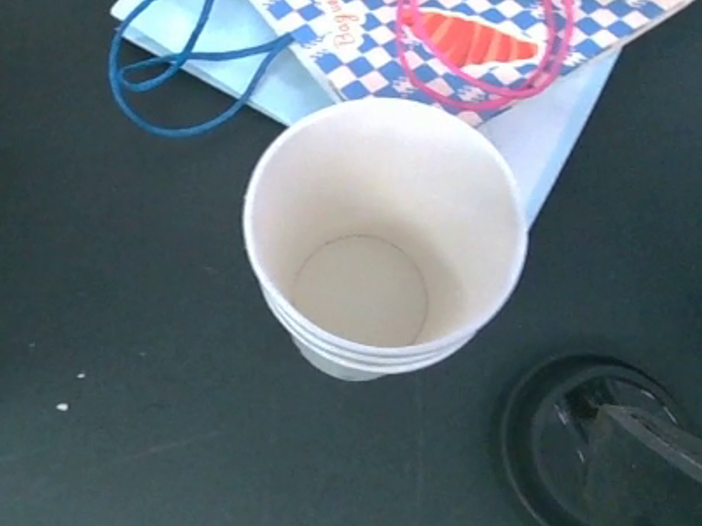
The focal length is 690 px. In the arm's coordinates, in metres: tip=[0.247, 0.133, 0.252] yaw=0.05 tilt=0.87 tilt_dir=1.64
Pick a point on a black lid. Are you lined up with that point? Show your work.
Black lid: pixel (547, 442)
Spot straight below the gripper: (282, 489)
Error right in the picture ≈ 0.115 m
Error up in the picture ≈ 0.017 m
Picture right, in the arm's axes = (cos(yaw), sin(yaw)) = (cos(0.05), sin(0.05)) = (0.999, 0.050)
Picture up, in the arm's axes = (-sin(yaw), cos(yaw)) = (-0.050, 0.999)
Move = error right * picture right + error up * picture up = 0.115 * (0.999, 0.050) + 0.017 * (-0.050, 0.999) = (0.114, 0.023) m
Target = tip + move = (0.247, 0.133) + (0.114, 0.023) = (0.361, 0.156) m
Distance to move = sqrt(0.114^2 + 0.023^2) = 0.116 m
Lined up (within 0.02 m)? 0.116 >= 0.02, so no
